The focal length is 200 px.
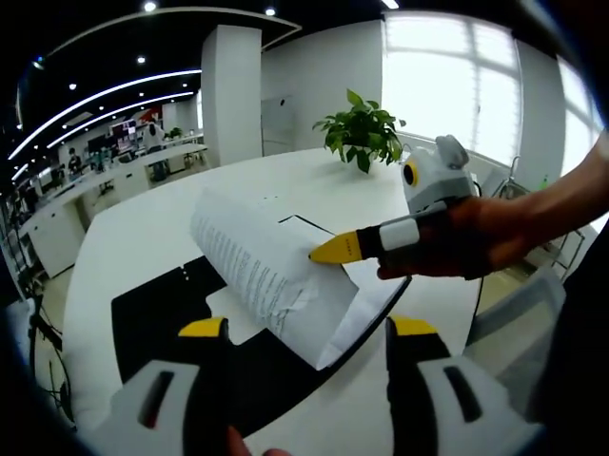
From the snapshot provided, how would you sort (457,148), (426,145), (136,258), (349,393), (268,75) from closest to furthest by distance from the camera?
(457,148)
(349,393)
(136,258)
(426,145)
(268,75)

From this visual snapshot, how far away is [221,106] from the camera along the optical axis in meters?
2.162

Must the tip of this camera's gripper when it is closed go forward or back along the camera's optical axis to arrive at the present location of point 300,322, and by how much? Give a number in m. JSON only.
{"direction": "forward", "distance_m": 0.061}

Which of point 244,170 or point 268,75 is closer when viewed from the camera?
point 244,170

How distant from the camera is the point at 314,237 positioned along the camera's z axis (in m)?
0.414

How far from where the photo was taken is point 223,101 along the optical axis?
7.011ft

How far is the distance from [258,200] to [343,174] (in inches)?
17.01

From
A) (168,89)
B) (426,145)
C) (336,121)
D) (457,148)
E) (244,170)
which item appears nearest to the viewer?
(457,148)

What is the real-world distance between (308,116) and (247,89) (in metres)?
1.024

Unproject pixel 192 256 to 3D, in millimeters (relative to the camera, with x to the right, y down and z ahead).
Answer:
(-237, 60, 366)

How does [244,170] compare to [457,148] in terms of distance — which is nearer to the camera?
[457,148]

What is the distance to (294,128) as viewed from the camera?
9.933 feet

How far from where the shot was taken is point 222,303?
0.890ft

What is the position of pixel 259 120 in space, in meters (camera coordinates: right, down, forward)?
(-0.734, -1.665, 2.712)

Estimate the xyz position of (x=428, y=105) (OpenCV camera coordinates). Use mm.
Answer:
(1382, -1391, 1653)

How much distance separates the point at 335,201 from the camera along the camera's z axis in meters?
0.598

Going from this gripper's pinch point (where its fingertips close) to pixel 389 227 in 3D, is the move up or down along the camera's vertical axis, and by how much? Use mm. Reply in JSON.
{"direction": "up", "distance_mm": 59}

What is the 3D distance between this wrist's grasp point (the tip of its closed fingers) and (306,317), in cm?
6.6

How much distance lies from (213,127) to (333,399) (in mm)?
3001

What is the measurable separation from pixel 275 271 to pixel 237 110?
2.922 m

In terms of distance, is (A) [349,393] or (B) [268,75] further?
(B) [268,75]

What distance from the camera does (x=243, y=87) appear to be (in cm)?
223.4

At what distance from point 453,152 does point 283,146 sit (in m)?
3.495

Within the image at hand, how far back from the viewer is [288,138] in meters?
3.143

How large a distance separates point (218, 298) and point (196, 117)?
7.819 meters

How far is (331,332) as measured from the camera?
17.1cm

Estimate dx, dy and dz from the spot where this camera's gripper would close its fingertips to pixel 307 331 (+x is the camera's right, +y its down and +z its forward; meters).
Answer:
(-0.003, 0.040, 0.058)
